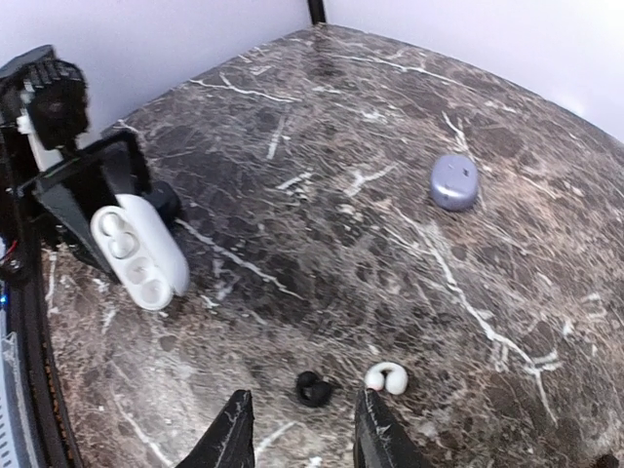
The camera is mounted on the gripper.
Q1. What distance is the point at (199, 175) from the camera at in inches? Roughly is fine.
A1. 15in

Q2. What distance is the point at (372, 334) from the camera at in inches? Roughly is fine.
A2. 9in

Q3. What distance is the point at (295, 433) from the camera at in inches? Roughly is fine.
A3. 8in

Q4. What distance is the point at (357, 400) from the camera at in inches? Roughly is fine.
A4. 8in

